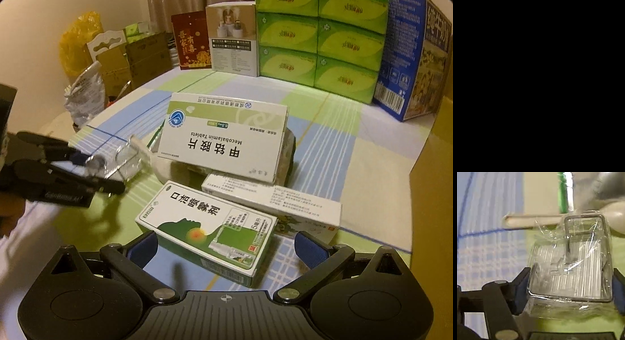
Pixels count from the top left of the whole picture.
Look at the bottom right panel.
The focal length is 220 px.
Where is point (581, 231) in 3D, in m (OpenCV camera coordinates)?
(0.031, -0.019, 0.170)

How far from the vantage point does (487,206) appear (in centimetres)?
23.6

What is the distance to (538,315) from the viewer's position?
15.6 centimetres

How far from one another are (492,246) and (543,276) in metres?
0.073

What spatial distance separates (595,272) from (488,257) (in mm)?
101

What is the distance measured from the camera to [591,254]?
0.159 metres

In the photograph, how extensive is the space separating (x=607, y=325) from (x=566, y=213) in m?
0.106

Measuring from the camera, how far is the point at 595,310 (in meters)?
0.146

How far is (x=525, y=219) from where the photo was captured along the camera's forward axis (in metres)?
0.216

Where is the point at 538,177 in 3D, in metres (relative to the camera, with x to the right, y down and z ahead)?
(-0.005, -0.092, 0.249)

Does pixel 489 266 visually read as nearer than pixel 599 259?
No

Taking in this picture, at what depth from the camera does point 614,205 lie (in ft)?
0.599

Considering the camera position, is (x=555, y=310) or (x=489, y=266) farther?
(x=489, y=266)

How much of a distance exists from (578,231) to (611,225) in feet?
0.113

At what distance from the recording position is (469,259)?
0.204 m

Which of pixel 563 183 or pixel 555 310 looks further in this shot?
pixel 563 183

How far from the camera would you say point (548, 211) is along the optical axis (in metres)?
0.218

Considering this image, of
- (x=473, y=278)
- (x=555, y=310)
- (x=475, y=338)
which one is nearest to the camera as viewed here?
(x=475, y=338)

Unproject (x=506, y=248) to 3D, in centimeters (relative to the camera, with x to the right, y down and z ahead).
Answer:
(-3.2, -0.6, 20.4)

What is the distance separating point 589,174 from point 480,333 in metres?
0.167

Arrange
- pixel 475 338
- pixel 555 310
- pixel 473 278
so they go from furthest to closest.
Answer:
1. pixel 473 278
2. pixel 555 310
3. pixel 475 338

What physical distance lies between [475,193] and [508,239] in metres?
0.086

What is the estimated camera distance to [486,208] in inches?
9.21
